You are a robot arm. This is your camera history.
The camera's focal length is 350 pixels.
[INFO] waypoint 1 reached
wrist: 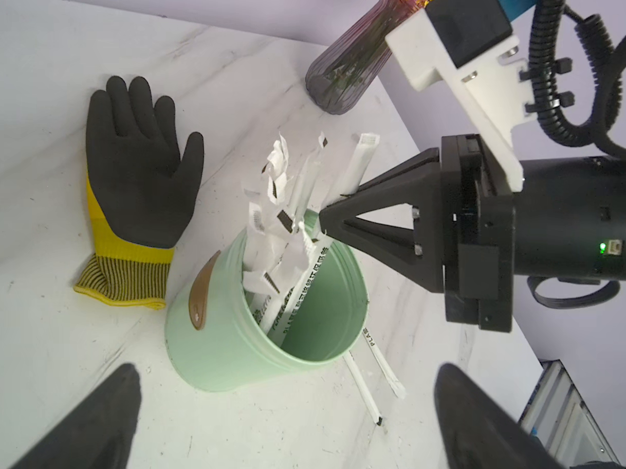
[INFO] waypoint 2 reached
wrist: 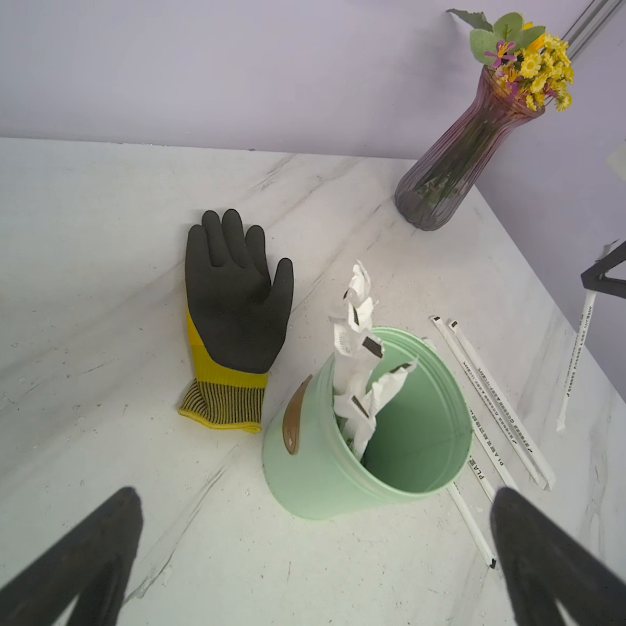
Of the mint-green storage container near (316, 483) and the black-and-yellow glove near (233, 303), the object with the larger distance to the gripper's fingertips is the black-and-yellow glove.
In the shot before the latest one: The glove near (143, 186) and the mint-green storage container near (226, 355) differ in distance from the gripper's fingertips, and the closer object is the mint-green storage container.
